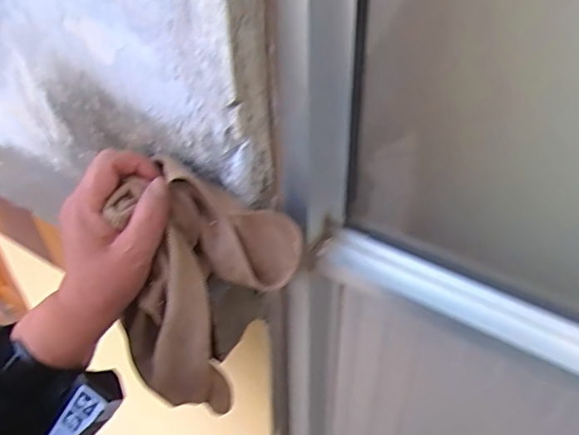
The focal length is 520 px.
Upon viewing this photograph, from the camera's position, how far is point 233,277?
39.9 cm

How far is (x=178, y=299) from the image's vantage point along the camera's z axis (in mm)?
382

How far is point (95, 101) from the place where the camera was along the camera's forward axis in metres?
0.41

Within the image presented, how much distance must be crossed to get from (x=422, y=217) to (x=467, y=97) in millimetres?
207

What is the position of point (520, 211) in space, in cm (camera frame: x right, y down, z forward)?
(36.5, -1.0, 82.8)

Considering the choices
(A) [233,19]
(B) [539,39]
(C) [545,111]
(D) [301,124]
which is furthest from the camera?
(C) [545,111]

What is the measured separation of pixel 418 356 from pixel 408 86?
407 millimetres

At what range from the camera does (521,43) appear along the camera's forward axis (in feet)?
2.24

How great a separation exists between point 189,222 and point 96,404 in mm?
144

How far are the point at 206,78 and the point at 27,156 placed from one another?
29.2cm

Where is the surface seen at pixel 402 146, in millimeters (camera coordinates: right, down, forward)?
(170, -108, 792)

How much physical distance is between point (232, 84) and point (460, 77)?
0.50 meters

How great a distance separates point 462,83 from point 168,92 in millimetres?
505

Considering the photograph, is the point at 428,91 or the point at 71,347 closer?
the point at 71,347

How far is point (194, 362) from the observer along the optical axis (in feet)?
1.30

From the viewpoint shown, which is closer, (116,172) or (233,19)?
(233,19)

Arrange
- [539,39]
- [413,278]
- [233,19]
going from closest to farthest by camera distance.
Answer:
1. [233,19]
2. [413,278]
3. [539,39]

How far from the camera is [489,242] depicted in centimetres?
85.1

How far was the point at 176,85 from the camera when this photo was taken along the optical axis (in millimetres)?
343

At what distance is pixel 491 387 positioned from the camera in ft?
1.39

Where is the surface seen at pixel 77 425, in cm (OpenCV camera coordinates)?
(-15.0, 14.7, 37.2)

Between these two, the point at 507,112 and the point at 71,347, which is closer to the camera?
the point at 71,347

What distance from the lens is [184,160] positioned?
389 mm
